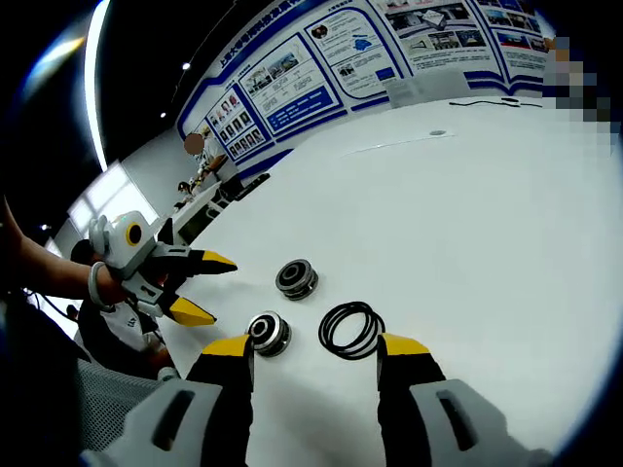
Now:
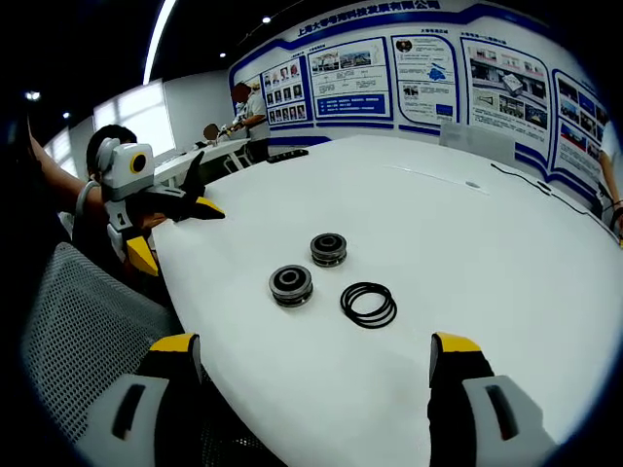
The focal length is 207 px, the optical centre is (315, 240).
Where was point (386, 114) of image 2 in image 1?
[335, 102]
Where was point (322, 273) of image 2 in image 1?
[296, 308]
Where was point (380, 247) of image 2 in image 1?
[351, 253]
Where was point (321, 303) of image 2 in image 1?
[300, 344]
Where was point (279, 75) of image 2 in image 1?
[222, 111]
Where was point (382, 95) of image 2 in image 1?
[322, 87]
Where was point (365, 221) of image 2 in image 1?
[331, 228]
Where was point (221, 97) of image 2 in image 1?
[180, 153]
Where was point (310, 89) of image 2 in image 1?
[255, 112]
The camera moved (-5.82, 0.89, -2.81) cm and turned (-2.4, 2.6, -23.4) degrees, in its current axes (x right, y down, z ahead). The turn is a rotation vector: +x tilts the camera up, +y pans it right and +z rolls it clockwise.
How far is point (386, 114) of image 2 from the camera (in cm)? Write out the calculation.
Match in image 1: (335, 102)
Lens distortion: too large to triangulate
Depth by eye ≈ 192.1 cm
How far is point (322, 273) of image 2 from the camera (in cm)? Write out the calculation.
Match in image 1: (296, 308)
Lens distortion: small
Without the rotation = (296, 308) rotated by (2.4, -2.6, 23.4) degrees = (263, 284)
Parallax in x = 263 − 322 = -59 px
Pixels from centre = 263 − 315 = -52 px
Depth = (focal length × move right − pixels from centre × move ahead) / parallax = (207 × (-5.82) − (-52) × (-2.81)) / (-59) = (-1204.74 − 146.12) / (-59) = -1350.86 / (-59) = 22.9 cm
